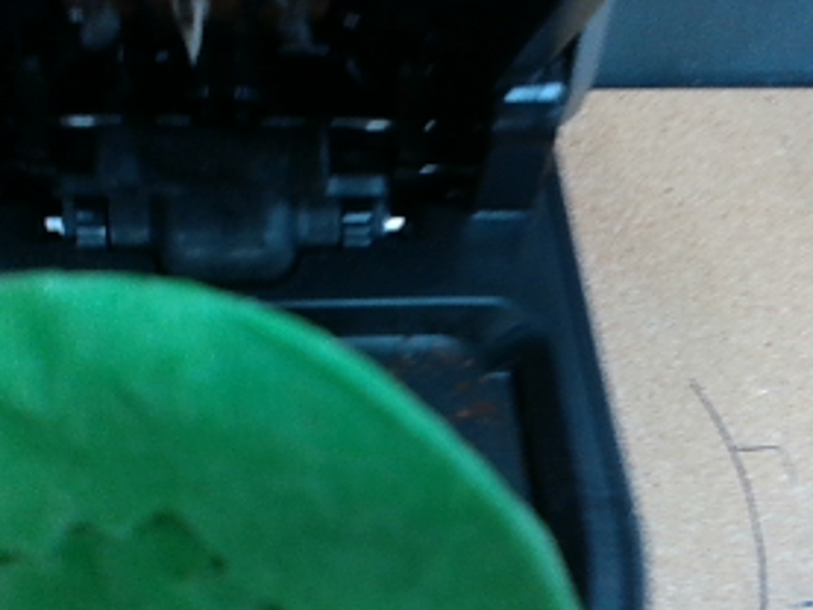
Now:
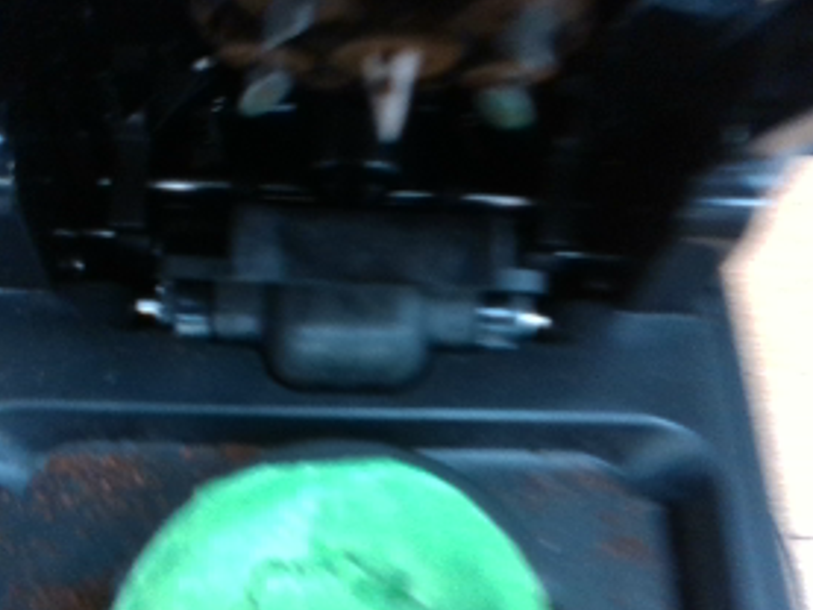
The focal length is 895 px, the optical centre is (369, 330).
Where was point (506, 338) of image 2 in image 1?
[368, 239]
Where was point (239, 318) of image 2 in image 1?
[129, 228]
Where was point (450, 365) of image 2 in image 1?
[319, 262]
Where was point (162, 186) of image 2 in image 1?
[66, 122]
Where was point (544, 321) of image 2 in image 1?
[398, 221]
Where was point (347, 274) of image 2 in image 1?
[197, 177]
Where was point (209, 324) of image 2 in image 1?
[106, 234]
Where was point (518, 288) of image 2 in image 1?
[368, 193]
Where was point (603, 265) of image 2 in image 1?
[457, 172]
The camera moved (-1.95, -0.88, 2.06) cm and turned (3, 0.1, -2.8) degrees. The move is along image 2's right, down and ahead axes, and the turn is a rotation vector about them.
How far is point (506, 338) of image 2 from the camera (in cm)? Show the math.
In image 1: (368, 239)
Lens distortion: small
With the camera's turn undone = (368, 239) rotated by (-3, -0.1, 2.8) degrees = (370, 286)
Parallax in x = 370 - 506 = -136 px
Pixels from centre = 370 - 369 = 1 px
Depth = (focal length * move right - pixels from centre * move ahead) / parallax = (895 * (-1.95) - 1 * 2.06) / (-136) = (-1745.25 - 2.06) / (-136) = -1747.31 / (-136) = 12.8 cm
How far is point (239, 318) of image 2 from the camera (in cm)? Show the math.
In image 1: (129, 228)
Lens distortion: small
With the camera's turn undone = (129, 228) rotated by (-3, -0.1, 2.8) degrees = (133, 264)
Parallax in x = 133 - 239 = -106 px
Pixels from centre = 133 - 369 = -236 px
Depth = (focal length * move right - pixels from centre * move ahead) / parallax = (895 * (-1.95) - (-236) * 2.06) / (-106) = (-1745.25 - (-486.16)) / (-106) = -1259.09 / (-106) = 11.9 cm
